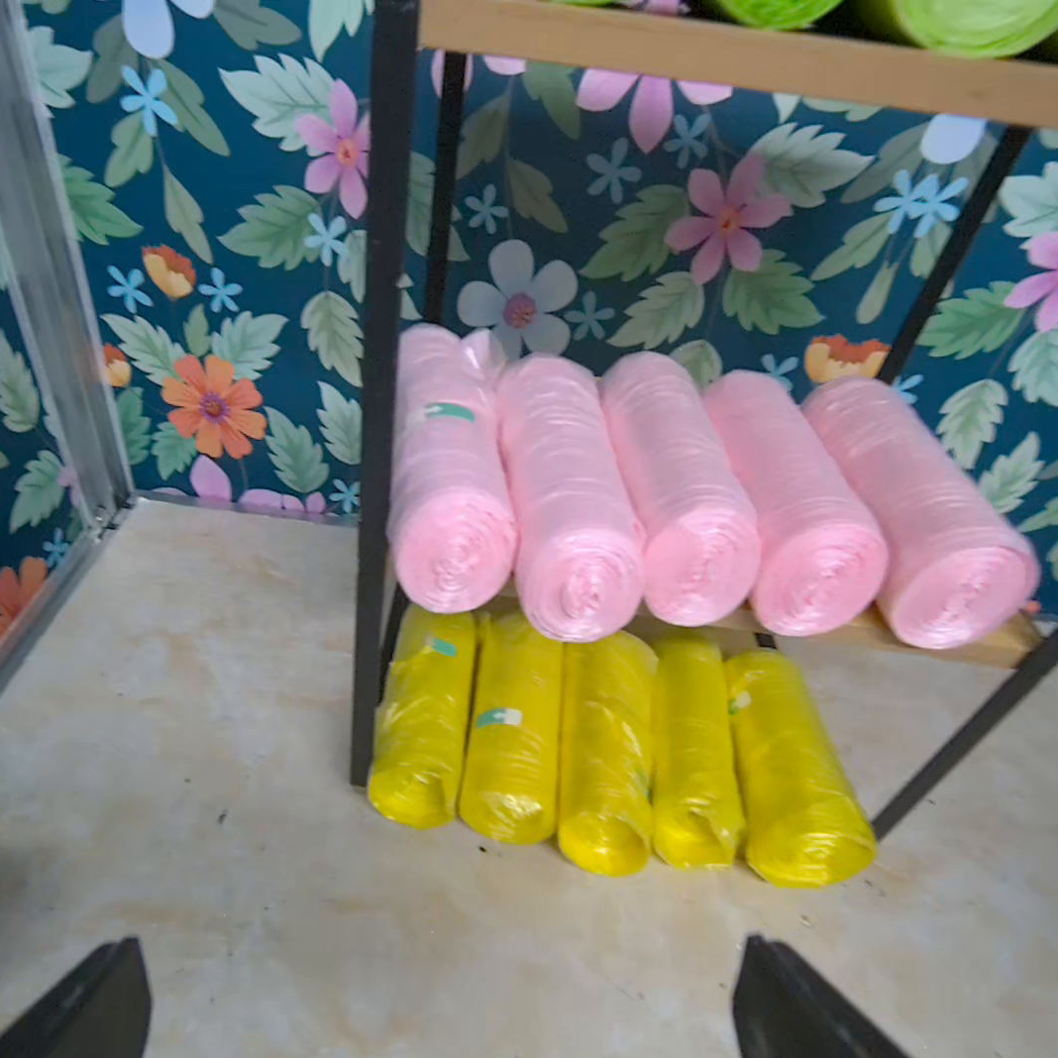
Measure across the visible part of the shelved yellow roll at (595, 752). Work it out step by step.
Physical span ≈ 4.9 cm
Endpoints: (561, 752), (650, 754)
Apparent span = √((650 - 561)² + (754 - 752)²) = 89 px
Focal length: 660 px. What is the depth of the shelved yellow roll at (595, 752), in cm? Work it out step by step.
Distance = focal length · physical span / apparent span = 660 · 4.9 / 89 = 36.3 cm
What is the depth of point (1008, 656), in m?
0.277
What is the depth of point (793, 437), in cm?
28.1
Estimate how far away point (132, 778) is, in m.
0.392
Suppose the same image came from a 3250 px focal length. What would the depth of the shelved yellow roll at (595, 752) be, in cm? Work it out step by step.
Distance = focal length · physical span / apparent span = 3250 · 4.9 / 89 = 178.9 cm
